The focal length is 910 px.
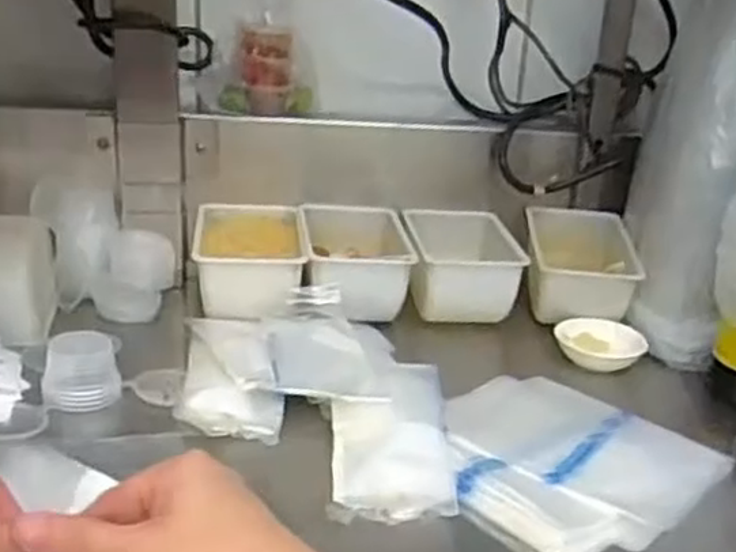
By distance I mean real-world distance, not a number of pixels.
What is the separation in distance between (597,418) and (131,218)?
0.43 m

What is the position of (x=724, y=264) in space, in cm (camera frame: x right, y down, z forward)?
(26.8, -0.8, 67.0)

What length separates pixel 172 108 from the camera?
0.77 metres

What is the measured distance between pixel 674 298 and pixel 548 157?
27.3cm

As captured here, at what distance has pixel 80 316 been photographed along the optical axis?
76.3 cm

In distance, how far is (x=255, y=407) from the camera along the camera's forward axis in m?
0.61

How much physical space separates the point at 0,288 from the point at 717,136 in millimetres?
547

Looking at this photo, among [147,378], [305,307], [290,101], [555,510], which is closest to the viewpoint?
[555,510]

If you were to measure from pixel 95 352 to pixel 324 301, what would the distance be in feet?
0.61

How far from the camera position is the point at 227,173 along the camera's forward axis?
819 millimetres

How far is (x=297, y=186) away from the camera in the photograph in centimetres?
85.6

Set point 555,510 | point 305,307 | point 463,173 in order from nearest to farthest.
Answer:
point 555,510
point 305,307
point 463,173

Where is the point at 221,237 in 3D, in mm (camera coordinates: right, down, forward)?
(-122, -31, 767)

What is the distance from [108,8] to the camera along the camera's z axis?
2.379ft

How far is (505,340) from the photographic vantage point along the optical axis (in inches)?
30.92

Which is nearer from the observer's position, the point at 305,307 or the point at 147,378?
the point at 147,378

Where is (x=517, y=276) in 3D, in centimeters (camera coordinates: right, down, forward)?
(12.6, 0.1, 75.8)

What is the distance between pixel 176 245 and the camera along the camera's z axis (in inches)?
31.65

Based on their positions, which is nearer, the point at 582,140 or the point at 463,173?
the point at 582,140

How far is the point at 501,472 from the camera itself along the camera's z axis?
0.56m

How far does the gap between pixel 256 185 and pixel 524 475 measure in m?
0.41

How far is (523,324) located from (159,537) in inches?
18.89

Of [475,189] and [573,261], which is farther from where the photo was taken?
[475,189]
